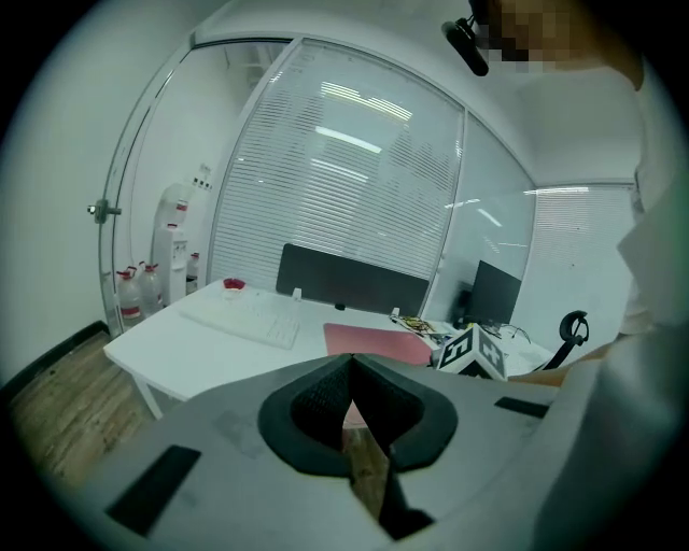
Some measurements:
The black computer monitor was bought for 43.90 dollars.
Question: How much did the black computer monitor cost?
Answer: 43.90 dollars

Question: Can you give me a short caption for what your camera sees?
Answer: A gripper's view of an office with white desks, glass partitions and window blinds.

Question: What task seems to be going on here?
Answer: Unclear, perhaps moving a handheld gripper around an office

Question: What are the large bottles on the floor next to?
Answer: The water dispenser

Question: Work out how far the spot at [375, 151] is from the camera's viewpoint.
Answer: ~70.1cm

